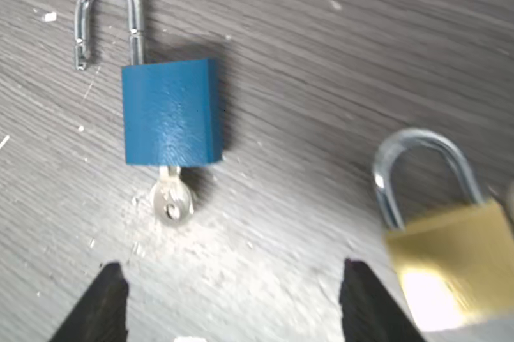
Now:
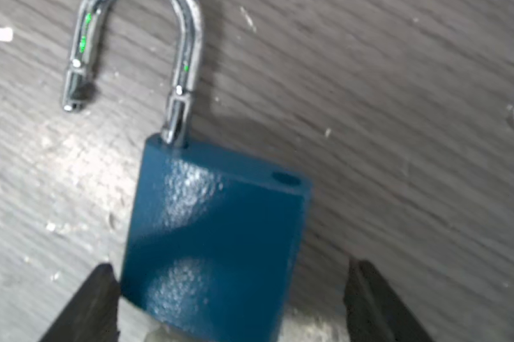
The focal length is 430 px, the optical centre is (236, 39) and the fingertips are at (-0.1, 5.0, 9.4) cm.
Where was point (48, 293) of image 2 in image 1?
[82, 171]
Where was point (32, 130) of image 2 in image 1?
[68, 70]
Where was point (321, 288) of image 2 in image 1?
[239, 139]
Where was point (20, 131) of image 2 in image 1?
[62, 71]
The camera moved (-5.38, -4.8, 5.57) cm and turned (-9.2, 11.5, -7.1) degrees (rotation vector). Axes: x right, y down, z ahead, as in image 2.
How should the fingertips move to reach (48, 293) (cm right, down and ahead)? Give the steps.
In image 1: (82, 171)
Lens distortion: small
Without the rotation = (82, 171) rotated by (9.2, -11.5, 7.1) degrees = (-29, 81)
Shift in y = 81 - 293 = -212 px
Pixels from centre = 81 - 39 = 42 px
Depth = (focal length * move down - pixels from centre * move ahead) / shift = (430 * (-4.8) - 42 * 5.57) / (-212) = (-2064 - 233.94) / (-212) = -2297.94 / (-212) = 10.8 cm
Right of the camera: about -4.7 cm
Down from the camera: about 6.0 cm
From the fingertips = (right, down, depth) - fingertips = (-4.7, 6.0, 10.8) - (-0.1, 5.0, 9.4) = (-4.6, 1.0, 1.4) cm
If I closed now, would that point be between the fingertips? maybe
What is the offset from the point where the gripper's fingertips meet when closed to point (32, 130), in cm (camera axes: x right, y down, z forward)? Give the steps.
In image 1: (68, 70)
Lens distortion: small
Without the rotation = (68, 70) rotated by (9.2, -11.5, 7.1) degrees = (-41, -29)
Shift in y = -29 - 130 = -159 px
Pixels from centre = -29 - 39 = -68 px
Depth = (focal length * move down - pixels from centre * move ahead) / shift = (430 * (-4.8) - (-68) * 5.57) / (-159) = (-2064 - (-378.76)) / (-159) = -1685.24 / (-159) = 10.6 cm
Right of the camera = (x - centre x) * depth / focal length = (32 - 236) * 10.6 / 430 = -5.0 cm
Down from the camera = (y - centre y) * depth / focal length = (130 - 39) * 10.6 / 430 = 2.2 cm
From the fingertips = (right, down, depth) - fingertips = (-5.0, 2.2, 10.6) - (-0.1, 5.0, 9.4) = (-4.9, -2.8, 1.2) cm
If I closed now, would that point be between the fingertips? no
